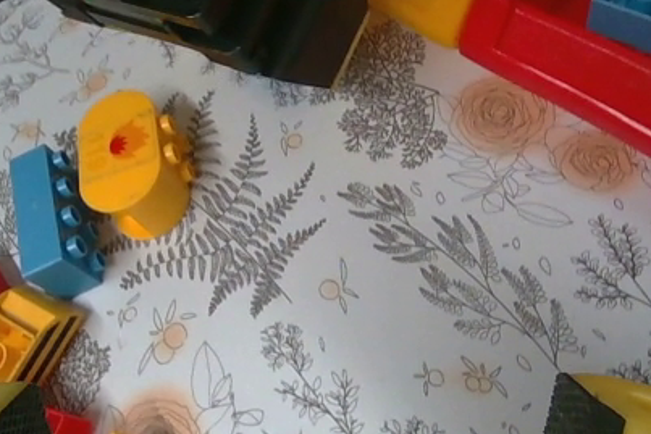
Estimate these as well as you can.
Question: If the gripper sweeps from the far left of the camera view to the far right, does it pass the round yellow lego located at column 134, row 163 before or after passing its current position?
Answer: Before.

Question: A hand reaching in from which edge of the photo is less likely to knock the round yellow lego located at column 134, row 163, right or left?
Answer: Right.

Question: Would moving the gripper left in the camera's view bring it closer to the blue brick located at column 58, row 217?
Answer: Yes.

